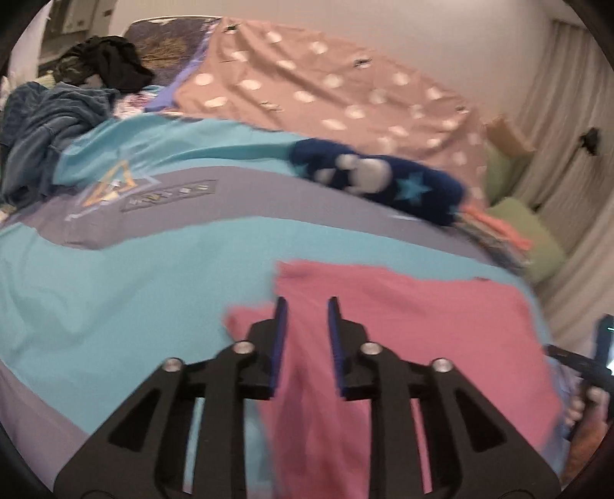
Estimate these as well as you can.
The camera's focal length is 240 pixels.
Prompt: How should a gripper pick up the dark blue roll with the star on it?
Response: Grip gently around its middle and lift.

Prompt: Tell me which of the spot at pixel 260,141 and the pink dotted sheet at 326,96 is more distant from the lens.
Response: The pink dotted sheet at 326,96.

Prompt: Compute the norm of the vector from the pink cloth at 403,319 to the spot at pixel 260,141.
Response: 45.3 cm.

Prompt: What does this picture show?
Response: A black two-fingered gripper is over a bed with a turquoise and grey cover, with a pink cloth spread in front and other fabrics and clothes around the bed.

